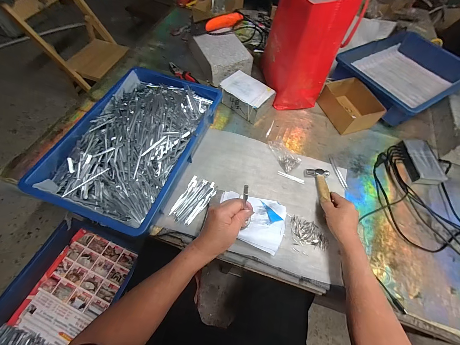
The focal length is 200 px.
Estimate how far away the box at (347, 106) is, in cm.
62.6
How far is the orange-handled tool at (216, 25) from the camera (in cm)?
69.0
